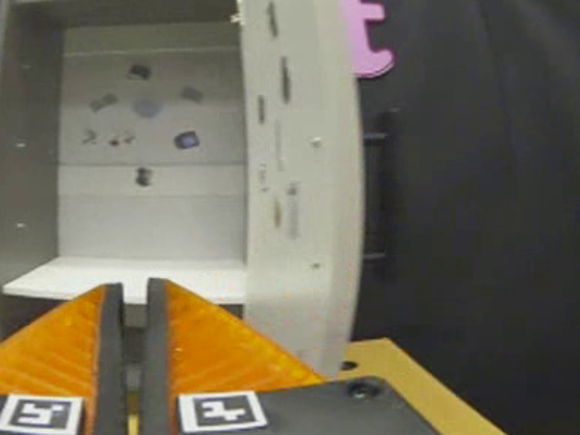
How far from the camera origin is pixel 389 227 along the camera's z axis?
4.075ft

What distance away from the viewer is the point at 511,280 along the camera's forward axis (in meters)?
1.227

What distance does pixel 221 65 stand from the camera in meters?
1.001

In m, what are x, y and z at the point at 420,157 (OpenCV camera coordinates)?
(0.352, -0.162, 1.251)

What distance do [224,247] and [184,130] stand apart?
30.0 centimetres

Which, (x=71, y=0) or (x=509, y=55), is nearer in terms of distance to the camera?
(x=71, y=0)

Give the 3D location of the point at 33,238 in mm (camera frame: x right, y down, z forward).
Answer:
(-468, 62, 814)

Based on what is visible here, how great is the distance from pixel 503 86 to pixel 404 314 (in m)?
0.756

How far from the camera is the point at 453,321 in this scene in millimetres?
1257

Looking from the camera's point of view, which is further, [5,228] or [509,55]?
[509,55]

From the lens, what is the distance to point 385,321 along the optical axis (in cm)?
124.9

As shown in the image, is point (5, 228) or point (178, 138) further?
point (178, 138)

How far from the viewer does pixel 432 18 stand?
1263 mm

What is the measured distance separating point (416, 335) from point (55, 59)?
1188 mm

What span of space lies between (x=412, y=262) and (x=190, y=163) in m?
0.649

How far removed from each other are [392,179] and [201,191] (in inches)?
20.00

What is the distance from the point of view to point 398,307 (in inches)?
49.25

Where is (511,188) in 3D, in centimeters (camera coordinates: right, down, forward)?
(62.6, -5.5, 126.1)

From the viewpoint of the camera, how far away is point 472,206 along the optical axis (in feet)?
4.142

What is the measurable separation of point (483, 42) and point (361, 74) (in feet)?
1.377

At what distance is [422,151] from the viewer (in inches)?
49.25
